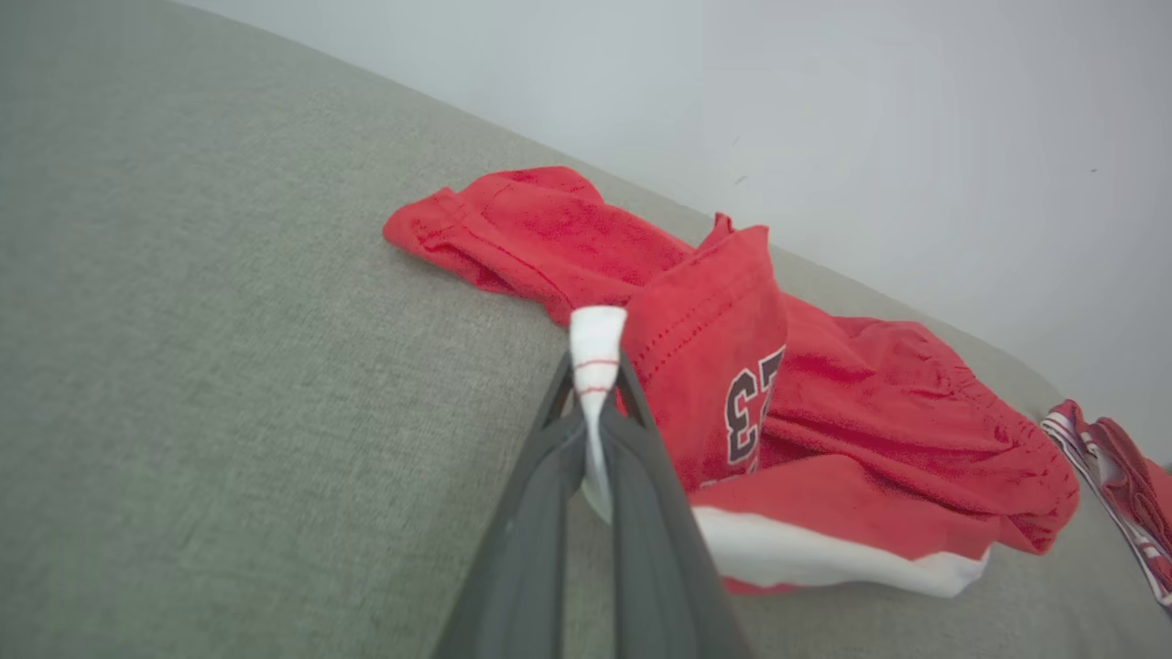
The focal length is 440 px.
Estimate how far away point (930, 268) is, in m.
0.601
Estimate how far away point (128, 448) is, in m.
0.118
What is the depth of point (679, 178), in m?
0.538
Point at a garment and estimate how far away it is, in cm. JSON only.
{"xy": [861, 465], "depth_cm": 19.4}
